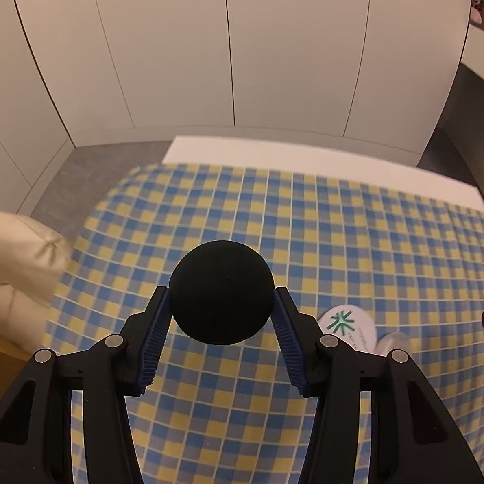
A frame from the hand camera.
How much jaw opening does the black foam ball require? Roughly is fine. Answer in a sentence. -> The true width of the black foam ball is 49 millimetres.
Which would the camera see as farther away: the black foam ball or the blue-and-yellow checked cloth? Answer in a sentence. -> Of the pair the black foam ball and the blue-and-yellow checked cloth, the one farther out is the blue-and-yellow checked cloth.
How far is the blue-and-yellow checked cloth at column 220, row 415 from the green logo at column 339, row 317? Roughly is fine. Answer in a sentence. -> The estimated distance from the green logo at column 339, row 317 to the blue-and-yellow checked cloth at column 220, row 415 is 125 millimetres.
